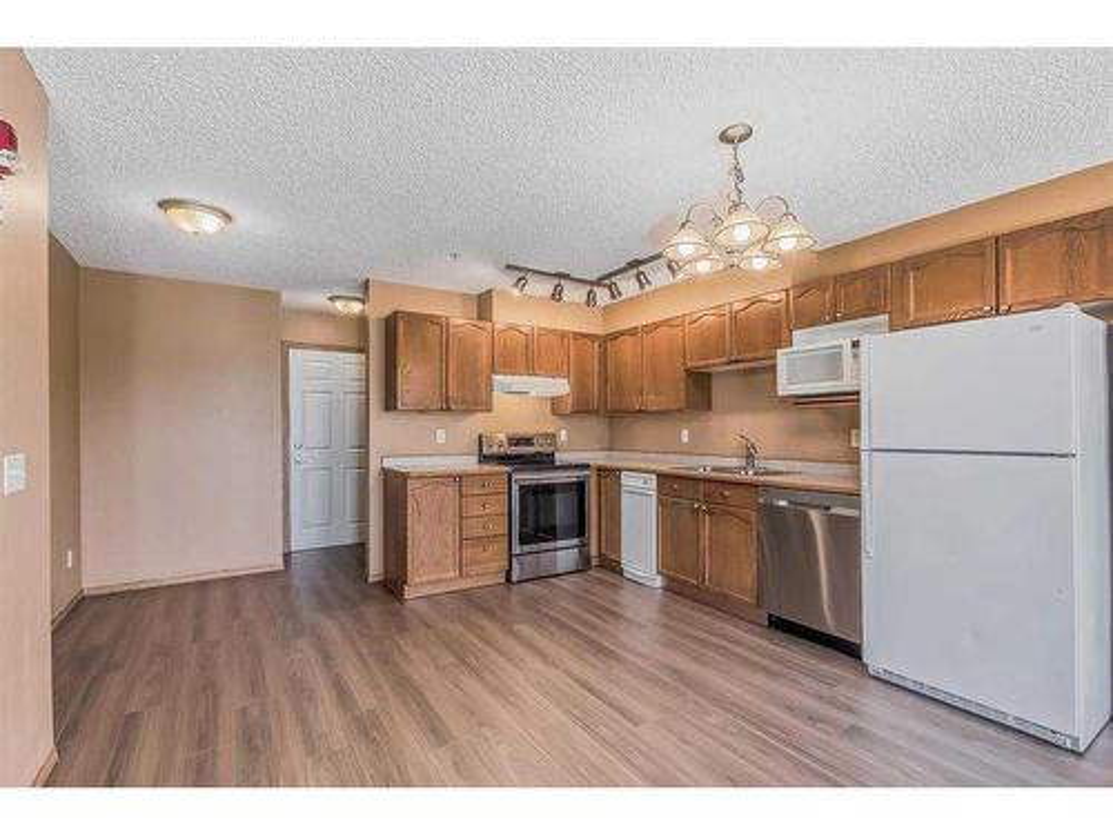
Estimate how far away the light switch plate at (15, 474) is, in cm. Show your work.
Opposite edges: (13, 452), (13, 494)
Real size: about 13.3 cm
Size in pixels = 494 - 452 = 42 px
Focal length: about 520 px
Depth = focal length * real size / size in pixels = 520 * 13.3 / 42 = 164.7 cm
